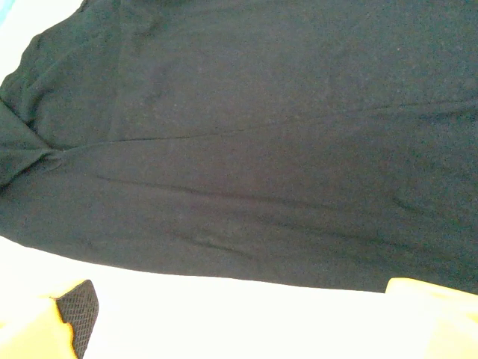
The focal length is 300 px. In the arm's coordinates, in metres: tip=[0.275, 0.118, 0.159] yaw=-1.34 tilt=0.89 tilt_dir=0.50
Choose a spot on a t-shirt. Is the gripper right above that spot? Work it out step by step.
T-shirt: at (246, 143)
Where the gripper would land: (301, 299)
Error right in the picture ≈ -0.039 m
Error up in the picture ≈ 0.141 m
Picture right, in the arm's axes = (cos(yaw), sin(yaw)) = (cos(-1.34), sin(-1.34)) = (0.229, -0.973)
Picture up, in the arm's axes = (-sin(yaw), cos(yaw)) = (0.973, 0.229)
Move = error right × picture right + error up × picture up = -0.039 × (0.229, -0.973) + 0.141 × (0.973, 0.229) = (0.128, 0.070) m
Goal = tip + move = (0.275, 0.118) + (0.128, 0.070) = (0.403, 0.188) m
Distance to move = √(0.128² + 0.070²) = 0.146 m
Lined up (within 0.02 m)? 0.146 ≥ 0.02, so no
